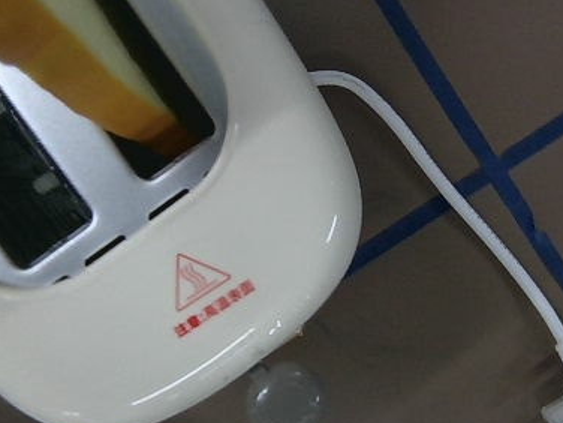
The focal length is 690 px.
I want to know how far pixel (144, 323) is from the camera.
1: 19.3 cm
2: 32.0 cm
3: 52.9 cm
Answer:
1: 19.3 cm
How far do you reckon pixel (390, 195) is from pixel (144, 323)?
1: 18.3 cm
2: 83.4 cm
3: 39.1 cm
Answer:
1: 18.3 cm
Please identify which of pixel (90, 219) and pixel (467, 201) is nearest the camera.
1: pixel (90, 219)
2: pixel (467, 201)
Answer:
1: pixel (90, 219)
